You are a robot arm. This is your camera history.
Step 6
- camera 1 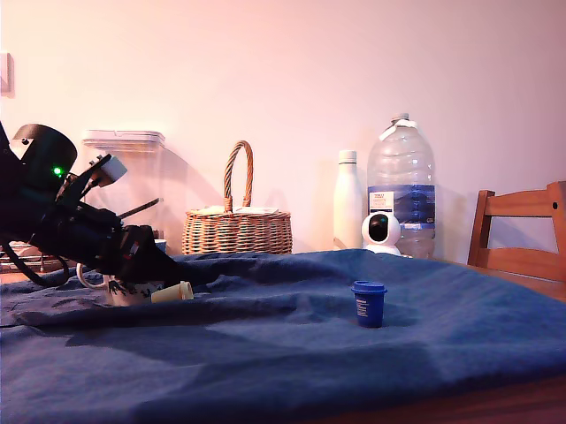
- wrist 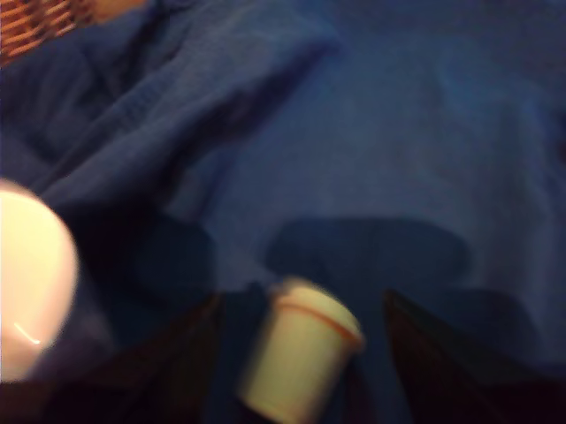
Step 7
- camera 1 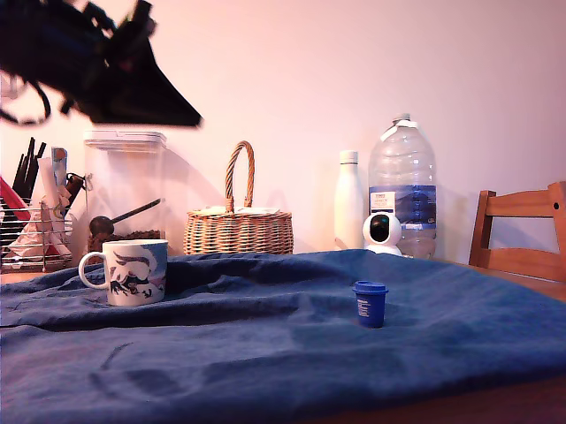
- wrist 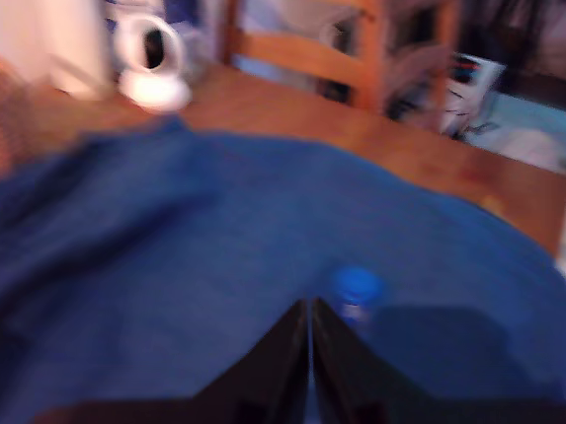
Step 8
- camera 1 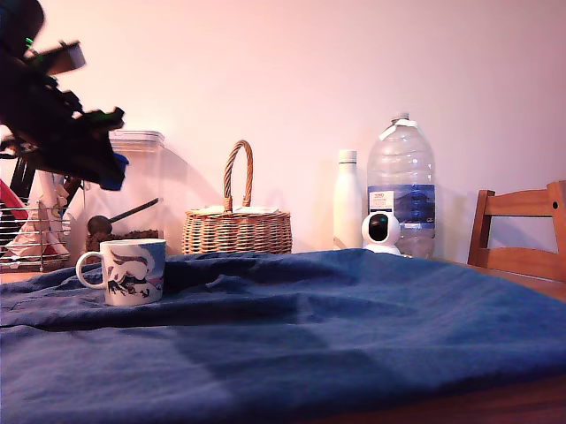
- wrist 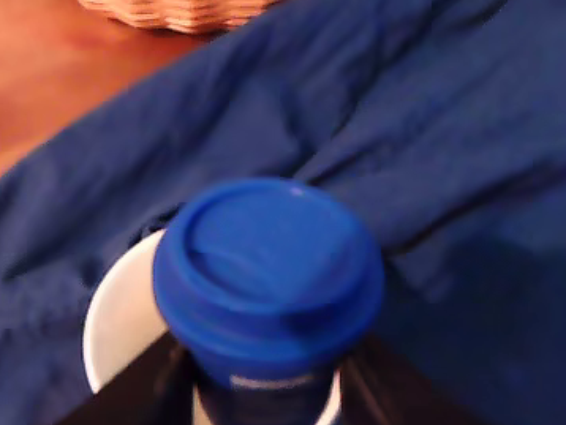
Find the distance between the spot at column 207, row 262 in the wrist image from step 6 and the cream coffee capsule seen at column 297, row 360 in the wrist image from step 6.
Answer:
~2.8 inches
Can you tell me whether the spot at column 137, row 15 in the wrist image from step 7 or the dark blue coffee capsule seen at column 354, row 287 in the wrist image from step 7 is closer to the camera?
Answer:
The dark blue coffee capsule seen at column 354, row 287 in the wrist image from step 7
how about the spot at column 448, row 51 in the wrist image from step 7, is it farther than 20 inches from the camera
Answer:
Yes
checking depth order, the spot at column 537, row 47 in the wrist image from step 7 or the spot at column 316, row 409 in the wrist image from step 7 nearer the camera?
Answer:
The spot at column 316, row 409 in the wrist image from step 7
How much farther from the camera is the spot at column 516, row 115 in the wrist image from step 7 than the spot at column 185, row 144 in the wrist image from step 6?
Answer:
82.5 inches
